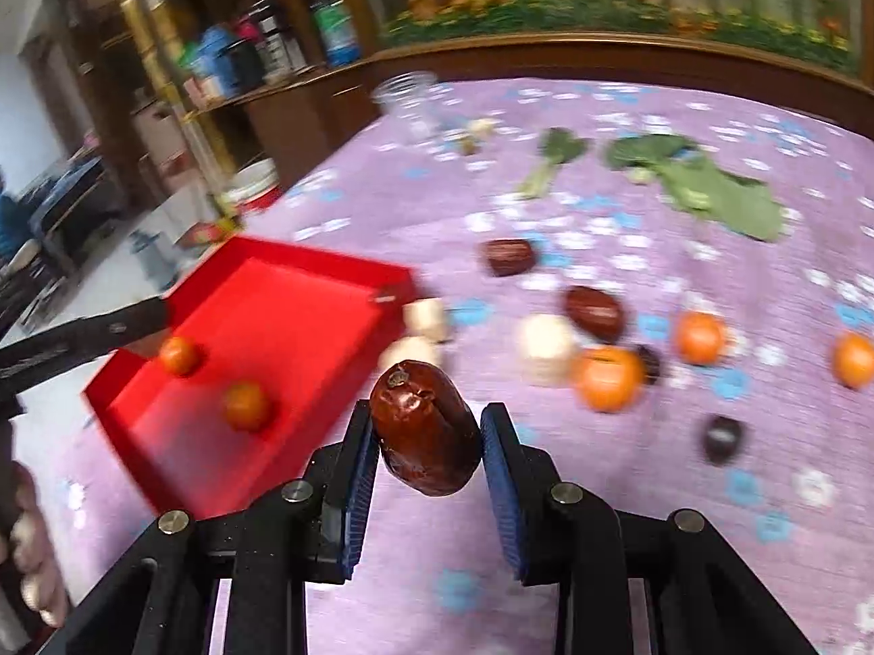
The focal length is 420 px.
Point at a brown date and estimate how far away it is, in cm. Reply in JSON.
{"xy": [426, 429], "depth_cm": 9.9}
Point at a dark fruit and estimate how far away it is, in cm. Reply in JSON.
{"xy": [723, 435], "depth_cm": 16.1}
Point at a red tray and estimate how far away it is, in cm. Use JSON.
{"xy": [302, 322], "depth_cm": 32.2}
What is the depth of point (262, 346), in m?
0.313
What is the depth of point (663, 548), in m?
0.058
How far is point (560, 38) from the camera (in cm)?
101.4
